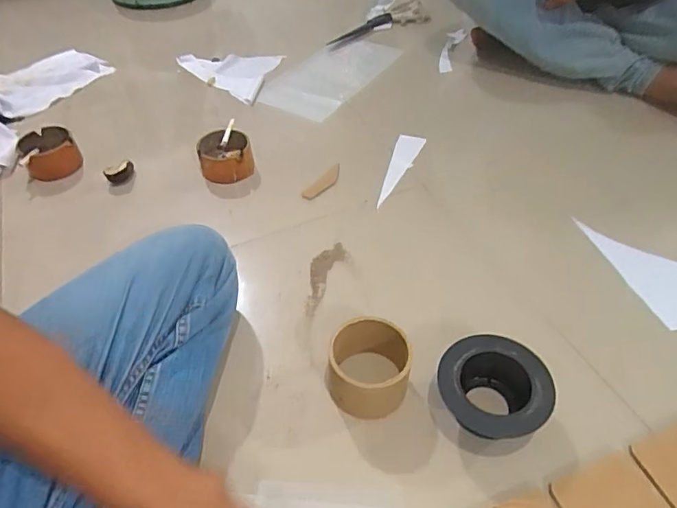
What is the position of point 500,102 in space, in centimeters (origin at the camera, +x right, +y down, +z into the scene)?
(31.0, -28.9, 98.2)

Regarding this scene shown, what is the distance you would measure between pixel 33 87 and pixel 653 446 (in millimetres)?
1166

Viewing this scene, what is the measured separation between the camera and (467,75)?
1.056 metres

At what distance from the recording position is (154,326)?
1.574 ft

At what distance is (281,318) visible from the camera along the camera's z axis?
2.087 feet

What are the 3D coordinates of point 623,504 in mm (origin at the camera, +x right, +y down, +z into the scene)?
(260, 228, 467)

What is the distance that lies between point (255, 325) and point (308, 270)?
0.336 feet

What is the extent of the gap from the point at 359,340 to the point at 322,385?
64 millimetres

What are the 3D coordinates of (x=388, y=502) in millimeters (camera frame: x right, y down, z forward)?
(46, 230, 474)

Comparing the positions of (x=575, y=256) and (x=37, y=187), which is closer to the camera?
(x=575, y=256)

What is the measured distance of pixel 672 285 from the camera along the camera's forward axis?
0.657 metres

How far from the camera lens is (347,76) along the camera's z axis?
104.0 centimetres

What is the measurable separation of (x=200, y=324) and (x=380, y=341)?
0.191 m

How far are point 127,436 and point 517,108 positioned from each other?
867 millimetres

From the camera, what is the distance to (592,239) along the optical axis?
0.701 meters

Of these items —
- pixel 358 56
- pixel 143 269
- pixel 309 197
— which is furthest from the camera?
pixel 358 56

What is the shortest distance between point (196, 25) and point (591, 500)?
1.274 m

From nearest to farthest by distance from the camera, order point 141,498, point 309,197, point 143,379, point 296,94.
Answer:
1. point 141,498
2. point 143,379
3. point 309,197
4. point 296,94

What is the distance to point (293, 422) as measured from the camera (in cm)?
53.7

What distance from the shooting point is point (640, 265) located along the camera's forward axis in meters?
0.678

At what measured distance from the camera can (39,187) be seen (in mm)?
825

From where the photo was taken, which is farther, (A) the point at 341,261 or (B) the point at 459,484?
(A) the point at 341,261

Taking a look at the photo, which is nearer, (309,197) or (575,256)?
(575,256)
